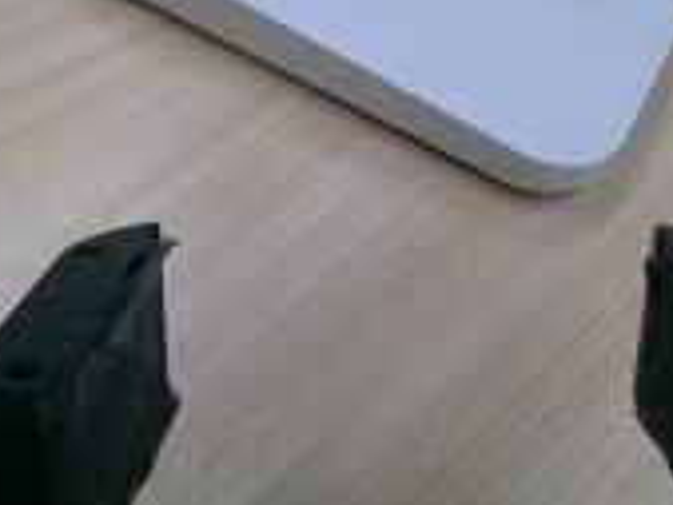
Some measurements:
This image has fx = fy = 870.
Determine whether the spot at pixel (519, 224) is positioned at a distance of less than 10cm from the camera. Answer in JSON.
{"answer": false}
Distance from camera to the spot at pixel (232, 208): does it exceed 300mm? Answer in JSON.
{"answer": false}
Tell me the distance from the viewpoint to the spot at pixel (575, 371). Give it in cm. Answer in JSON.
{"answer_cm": 14.4}
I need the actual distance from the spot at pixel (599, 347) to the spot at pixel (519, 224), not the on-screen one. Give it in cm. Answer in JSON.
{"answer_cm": 2.7}
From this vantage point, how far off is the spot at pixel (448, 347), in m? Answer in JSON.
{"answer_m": 0.144}
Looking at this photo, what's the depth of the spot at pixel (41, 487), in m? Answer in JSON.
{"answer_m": 0.067}
